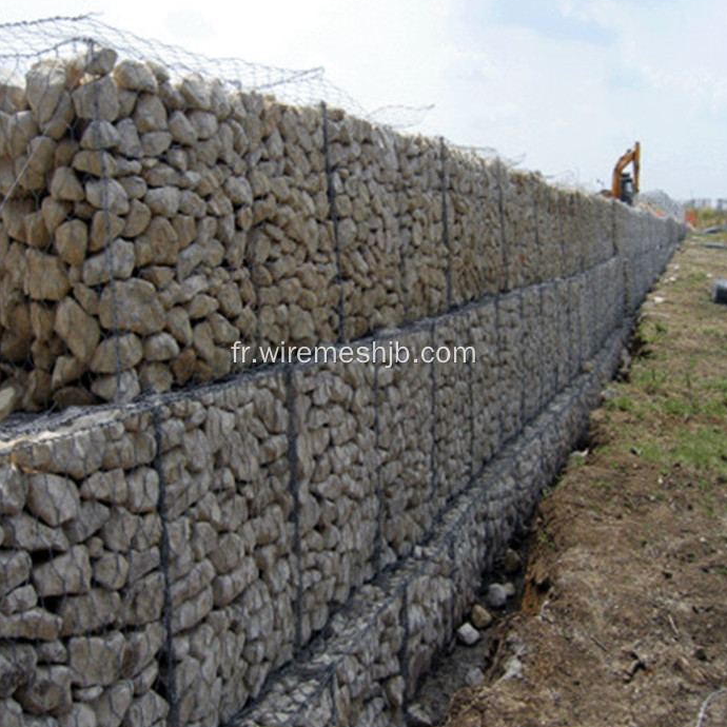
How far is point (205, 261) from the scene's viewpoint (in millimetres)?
4296

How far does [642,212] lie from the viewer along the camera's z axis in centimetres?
2613

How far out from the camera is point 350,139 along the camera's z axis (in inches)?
235

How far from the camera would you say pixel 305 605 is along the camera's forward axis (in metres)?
5.22

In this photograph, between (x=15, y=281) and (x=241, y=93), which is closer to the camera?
(x=15, y=281)

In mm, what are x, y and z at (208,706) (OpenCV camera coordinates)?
(-804, 1774, 4161)

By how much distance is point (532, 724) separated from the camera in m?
5.44

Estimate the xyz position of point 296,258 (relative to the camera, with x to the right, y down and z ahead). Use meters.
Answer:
(-0.44, -0.69, 5.26)

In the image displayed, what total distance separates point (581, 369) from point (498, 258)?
5.86 metres

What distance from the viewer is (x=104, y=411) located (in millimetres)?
3690

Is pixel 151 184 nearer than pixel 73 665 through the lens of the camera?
No

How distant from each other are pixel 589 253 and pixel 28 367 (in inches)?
546

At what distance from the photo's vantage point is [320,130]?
18.2 feet

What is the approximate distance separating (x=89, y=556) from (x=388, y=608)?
121 inches

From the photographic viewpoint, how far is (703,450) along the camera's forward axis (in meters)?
10.5

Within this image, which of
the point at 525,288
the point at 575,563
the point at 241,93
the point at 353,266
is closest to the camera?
the point at 241,93

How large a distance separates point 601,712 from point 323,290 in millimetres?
3457

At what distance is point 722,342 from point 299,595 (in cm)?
1502

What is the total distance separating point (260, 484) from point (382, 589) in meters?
1.93

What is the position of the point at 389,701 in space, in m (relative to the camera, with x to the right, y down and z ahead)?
(0.19, 2.50, 5.98)

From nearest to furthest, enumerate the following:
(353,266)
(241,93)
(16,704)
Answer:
(16,704), (241,93), (353,266)

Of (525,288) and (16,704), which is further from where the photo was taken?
(525,288)

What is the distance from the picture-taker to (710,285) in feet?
88.0
